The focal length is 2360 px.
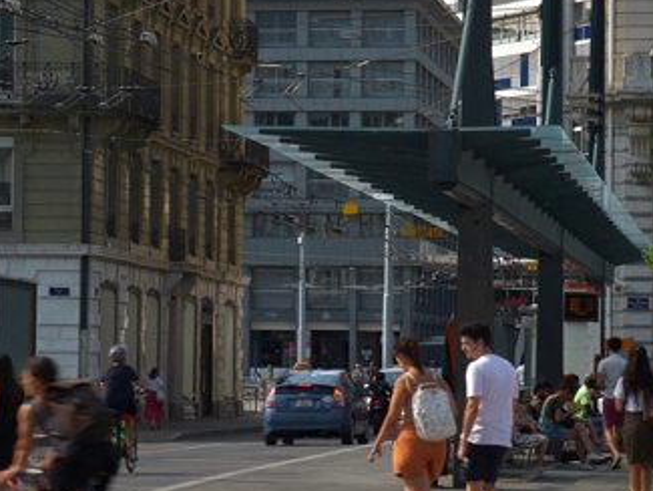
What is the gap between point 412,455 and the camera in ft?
55.6

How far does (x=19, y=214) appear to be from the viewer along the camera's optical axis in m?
54.5

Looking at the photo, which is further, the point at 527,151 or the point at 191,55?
the point at 191,55

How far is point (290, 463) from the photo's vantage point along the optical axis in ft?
109

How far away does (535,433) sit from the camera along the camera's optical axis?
2935 cm

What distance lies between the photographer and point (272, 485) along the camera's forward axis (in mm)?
26663

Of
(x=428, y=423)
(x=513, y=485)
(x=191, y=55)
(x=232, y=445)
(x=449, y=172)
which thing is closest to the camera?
(x=428, y=423)

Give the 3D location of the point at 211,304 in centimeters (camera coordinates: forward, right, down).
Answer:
(6962, -337, 175)

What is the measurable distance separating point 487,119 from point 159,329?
38899 millimetres

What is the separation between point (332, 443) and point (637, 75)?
34.7 feet

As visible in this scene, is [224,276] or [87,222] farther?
[224,276]

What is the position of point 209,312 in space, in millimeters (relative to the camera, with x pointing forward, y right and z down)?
(69487, -3425, 1978)

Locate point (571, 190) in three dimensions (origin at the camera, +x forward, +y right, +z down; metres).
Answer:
(29.01, 3.01, -0.68)

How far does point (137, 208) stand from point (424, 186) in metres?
33.8

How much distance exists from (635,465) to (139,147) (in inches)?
1468

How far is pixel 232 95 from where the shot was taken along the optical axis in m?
71.2

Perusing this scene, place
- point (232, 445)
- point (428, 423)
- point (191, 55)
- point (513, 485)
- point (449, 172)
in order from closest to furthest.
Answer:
point (428, 423) → point (449, 172) → point (513, 485) → point (232, 445) → point (191, 55)

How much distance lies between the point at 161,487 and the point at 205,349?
42.7 m

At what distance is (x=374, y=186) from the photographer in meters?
27.9

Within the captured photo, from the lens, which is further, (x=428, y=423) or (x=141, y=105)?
(x=141, y=105)

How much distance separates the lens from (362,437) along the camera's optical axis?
48.5 meters

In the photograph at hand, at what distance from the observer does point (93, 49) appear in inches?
2162

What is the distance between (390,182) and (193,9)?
38357mm
